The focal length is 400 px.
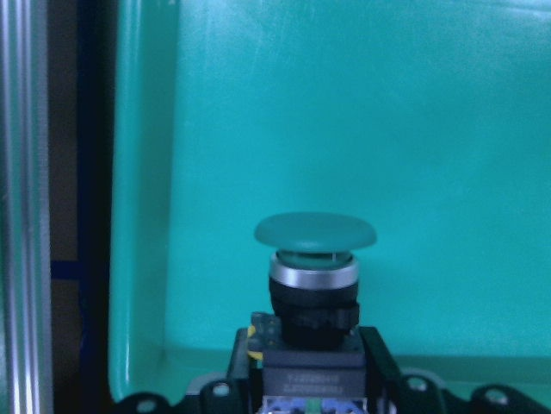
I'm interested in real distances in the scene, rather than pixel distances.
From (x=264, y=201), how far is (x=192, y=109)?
0.057 metres

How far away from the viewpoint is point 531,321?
0.726ft

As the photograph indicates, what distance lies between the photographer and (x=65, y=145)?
19.6 centimetres

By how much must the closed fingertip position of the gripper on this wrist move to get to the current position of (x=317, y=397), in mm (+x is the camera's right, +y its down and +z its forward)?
(1, 4, -31)

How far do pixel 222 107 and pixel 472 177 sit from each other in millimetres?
133

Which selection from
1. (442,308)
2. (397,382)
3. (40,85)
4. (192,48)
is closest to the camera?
(397,382)

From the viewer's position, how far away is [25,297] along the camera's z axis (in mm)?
146

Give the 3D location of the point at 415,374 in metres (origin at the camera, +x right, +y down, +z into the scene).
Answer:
(0.041, 0.050, 0.119)

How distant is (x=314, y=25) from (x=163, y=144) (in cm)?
9.3

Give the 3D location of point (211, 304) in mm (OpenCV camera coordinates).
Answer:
(-35, 51, 211)

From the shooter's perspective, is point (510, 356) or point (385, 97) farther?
point (510, 356)

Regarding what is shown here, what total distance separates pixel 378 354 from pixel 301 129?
0.112 m

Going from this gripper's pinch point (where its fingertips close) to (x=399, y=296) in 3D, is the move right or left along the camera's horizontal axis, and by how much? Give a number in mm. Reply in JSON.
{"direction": "right", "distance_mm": 54}

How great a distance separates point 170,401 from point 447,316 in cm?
15.2

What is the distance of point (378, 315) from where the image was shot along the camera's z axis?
21.7 centimetres

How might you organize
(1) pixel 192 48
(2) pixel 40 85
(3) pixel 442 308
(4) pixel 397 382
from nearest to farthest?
(4) pixel 397 382 → (2) pixel 40 85 → (1) pixel 192 48 → (3) pixel 442 308

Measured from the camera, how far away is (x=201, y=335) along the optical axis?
213mm

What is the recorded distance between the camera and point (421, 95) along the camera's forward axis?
200mm

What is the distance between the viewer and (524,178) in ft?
0.686

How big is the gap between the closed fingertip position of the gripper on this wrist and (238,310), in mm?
61

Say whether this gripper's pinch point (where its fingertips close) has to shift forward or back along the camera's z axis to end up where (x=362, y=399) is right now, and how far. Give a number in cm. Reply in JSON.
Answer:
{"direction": "back", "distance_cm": 3.0}

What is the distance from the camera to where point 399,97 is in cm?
20.0

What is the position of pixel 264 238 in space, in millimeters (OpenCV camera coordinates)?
(-4, 11, 142)

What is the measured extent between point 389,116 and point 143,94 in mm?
118

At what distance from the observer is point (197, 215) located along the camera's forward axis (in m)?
0.204

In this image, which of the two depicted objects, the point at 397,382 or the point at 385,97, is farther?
the point at 385,97
